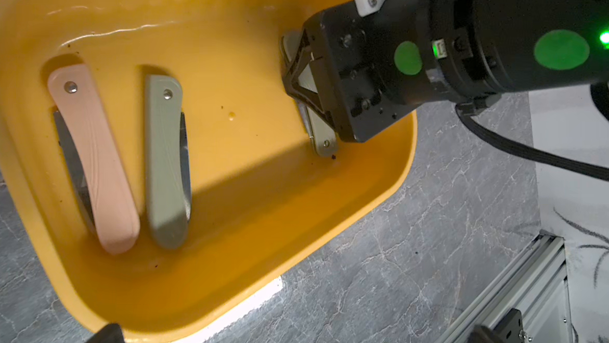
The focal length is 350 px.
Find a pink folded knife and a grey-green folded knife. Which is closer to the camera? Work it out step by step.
Pink folded knife: at (94, 163), depth: about 19.0 cm
Grey-green folded knife: at (167, 163), depth: about 21.3 cm
Compare the depths: 19.0 < 21.3
Answer: pink folded knife
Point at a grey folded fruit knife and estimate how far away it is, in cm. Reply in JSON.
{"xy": [318, 138], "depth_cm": 28.8}
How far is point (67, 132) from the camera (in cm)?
18.6
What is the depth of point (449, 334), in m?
0.422
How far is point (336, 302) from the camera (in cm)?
31.4
